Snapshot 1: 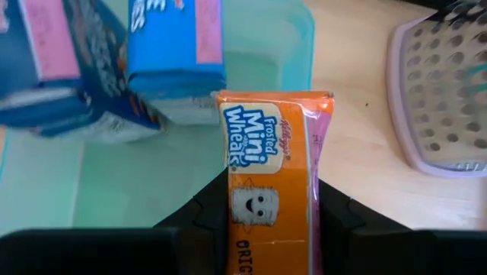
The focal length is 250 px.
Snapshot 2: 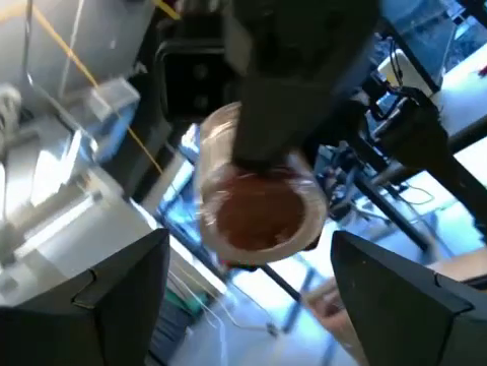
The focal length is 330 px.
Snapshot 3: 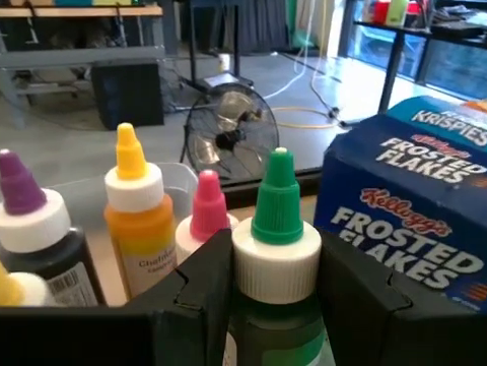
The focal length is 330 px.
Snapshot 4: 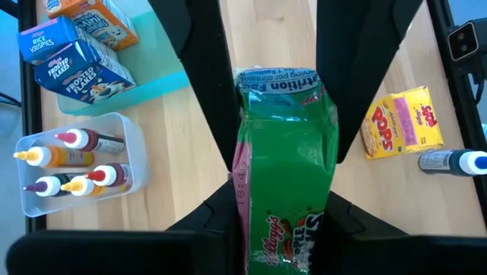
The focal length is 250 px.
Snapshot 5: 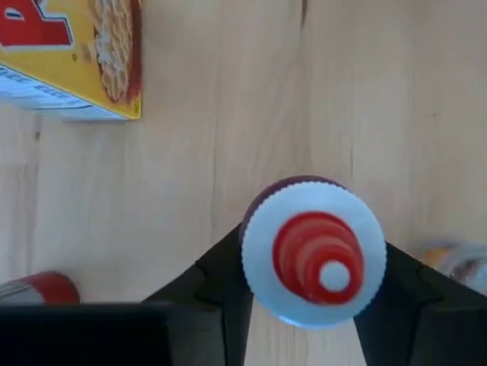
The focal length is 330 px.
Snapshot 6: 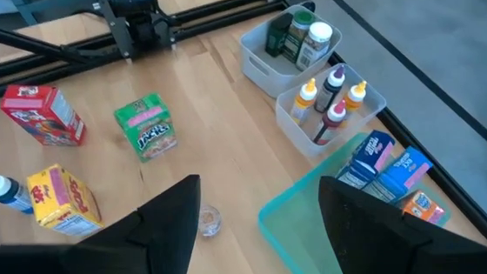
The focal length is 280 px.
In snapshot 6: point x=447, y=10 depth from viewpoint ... 87.8 inches.
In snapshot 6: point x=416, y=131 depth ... 64.1 inches.
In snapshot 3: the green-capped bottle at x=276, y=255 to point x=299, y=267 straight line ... 0.3 inches.
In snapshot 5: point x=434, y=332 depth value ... 2.1 inches.
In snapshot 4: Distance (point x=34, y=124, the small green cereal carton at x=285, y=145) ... 21.8 inches.
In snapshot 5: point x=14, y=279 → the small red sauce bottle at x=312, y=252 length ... 6.5 inches.
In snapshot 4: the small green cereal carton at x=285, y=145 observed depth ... 2.5 inches.
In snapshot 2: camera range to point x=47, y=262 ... 153.6 inches.
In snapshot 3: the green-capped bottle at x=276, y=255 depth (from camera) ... 3.4 inches.
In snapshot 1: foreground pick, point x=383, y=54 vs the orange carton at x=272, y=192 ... The orange carton at x=272, y=192.
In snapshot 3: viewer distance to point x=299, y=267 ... 3.4 inches.
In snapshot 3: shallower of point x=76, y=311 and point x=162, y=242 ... Point x=76, y=311.
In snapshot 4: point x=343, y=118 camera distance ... 2.7 inches.
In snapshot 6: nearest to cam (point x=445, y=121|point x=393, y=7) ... Point x=445, y=121.
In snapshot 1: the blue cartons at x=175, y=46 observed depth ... 4.0 inches.
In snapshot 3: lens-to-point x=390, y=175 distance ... 4.6 inches.
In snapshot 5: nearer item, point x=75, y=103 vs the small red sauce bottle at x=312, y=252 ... The small red sauce bottle at x=312, y=252.
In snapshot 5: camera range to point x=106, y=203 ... 6.8 inches.
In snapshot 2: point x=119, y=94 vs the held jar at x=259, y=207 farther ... Point x=119, y=94.
